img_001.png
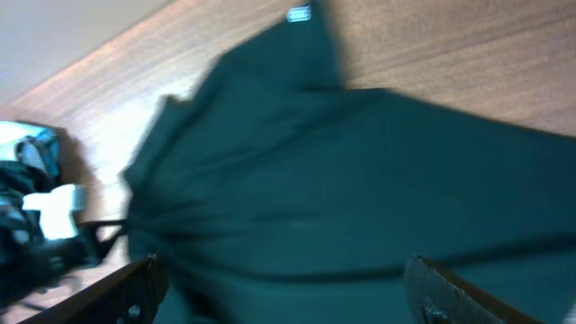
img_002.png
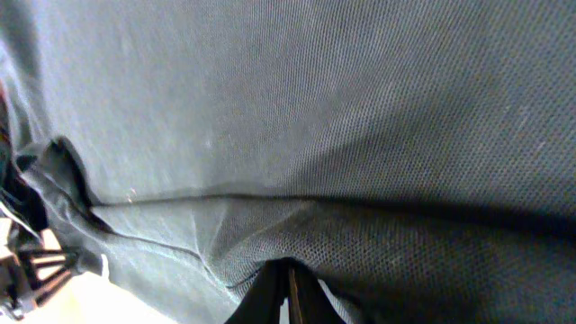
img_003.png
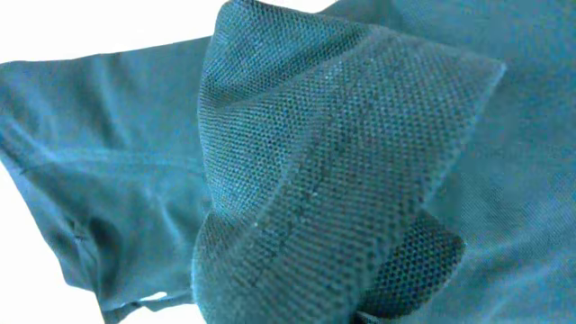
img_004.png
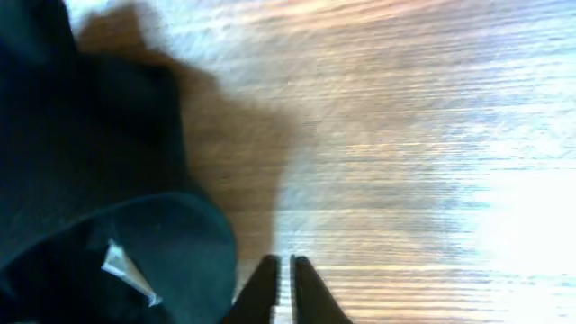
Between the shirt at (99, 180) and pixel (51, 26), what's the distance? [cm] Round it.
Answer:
Approximately 6 cm.
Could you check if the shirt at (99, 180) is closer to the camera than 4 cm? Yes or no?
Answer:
no
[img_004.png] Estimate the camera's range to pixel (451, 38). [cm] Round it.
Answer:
I'd say 11 cm.
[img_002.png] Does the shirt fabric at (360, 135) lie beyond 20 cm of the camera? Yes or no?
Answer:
no
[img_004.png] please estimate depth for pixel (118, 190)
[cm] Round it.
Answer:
Roughly 10 cm.
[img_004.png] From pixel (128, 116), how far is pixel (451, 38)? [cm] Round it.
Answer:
They're about 14 cm apart.
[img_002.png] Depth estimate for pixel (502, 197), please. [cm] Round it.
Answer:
It's roughly 6 cm from the lens.
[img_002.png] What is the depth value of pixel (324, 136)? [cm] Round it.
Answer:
Roughly 9 cm from the viewpoint.
